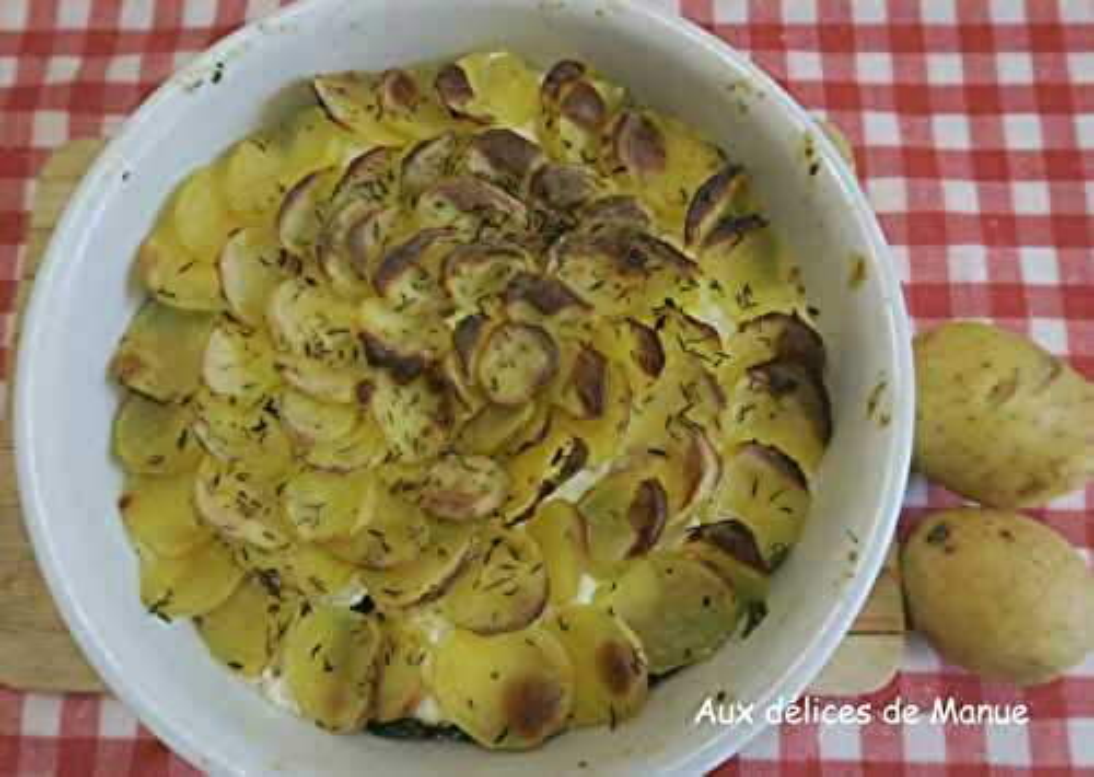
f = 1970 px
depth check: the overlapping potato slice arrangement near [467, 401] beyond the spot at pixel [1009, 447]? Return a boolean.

False

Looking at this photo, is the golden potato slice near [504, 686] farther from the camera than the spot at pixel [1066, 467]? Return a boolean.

False

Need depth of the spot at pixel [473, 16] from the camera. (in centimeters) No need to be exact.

67 cm.

